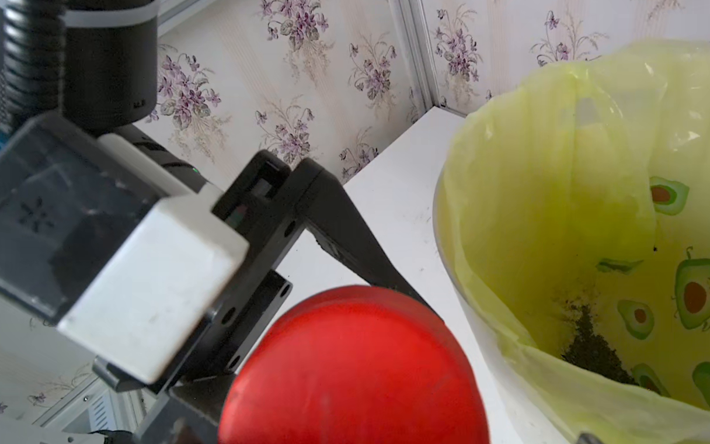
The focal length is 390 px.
(1) Who's closer to the camera, the point at (453, 7) or the point at (603, 23)?
Solution: point at (603, 23)
(2) How far is the point at (597, 204) to the point at (228, 85) in inches? Roughly is fine. Digits only.
Solution: 22
(3) How far are the point at (603, 23) and the point at (453, 7) from each other in inches? Roughly is fine. Digits only.
Solution: 11
